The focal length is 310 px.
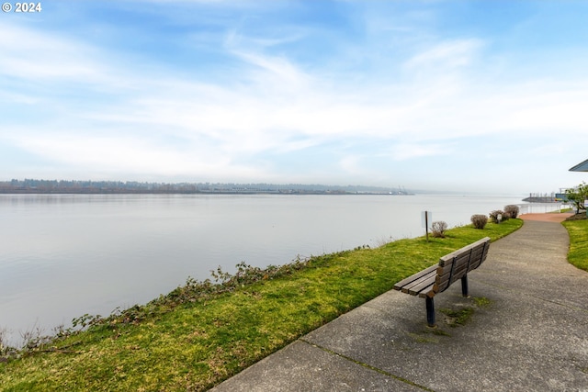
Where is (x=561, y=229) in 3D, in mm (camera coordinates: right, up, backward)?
(12823, -1584, -15008)

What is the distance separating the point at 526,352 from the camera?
3.50 m

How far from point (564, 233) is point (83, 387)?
17121 mm

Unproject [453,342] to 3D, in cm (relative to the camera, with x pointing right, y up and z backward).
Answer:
(188, -173, -370)

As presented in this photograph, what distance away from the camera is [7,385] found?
3.03 meters

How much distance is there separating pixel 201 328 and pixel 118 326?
1.27 metres

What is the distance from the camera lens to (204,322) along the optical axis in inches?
171

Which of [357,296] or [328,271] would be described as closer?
[357,296]

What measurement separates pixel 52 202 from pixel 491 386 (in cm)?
9546

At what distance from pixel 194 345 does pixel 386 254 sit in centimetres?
664

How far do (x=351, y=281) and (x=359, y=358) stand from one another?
2968mm

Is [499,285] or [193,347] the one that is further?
[499,285]

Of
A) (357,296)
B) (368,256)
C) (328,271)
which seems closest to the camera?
(357,296)

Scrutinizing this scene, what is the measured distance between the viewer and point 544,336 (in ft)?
12.6

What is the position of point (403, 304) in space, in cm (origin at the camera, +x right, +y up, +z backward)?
(174, -172, -497)

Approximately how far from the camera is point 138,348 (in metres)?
3.65

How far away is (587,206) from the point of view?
1780 cm

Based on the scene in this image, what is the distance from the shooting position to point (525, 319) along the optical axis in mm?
4375

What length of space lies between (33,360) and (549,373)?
551 cm

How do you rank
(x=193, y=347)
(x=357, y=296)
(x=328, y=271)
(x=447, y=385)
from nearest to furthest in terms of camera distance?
(x=447, y=385) → (x=193, y=347) → (x=357, y=296) → (x=328, y=271)

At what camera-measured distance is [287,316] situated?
4539 mm

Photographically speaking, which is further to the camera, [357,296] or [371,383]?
[357,296]

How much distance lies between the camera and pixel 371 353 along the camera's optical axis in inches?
136
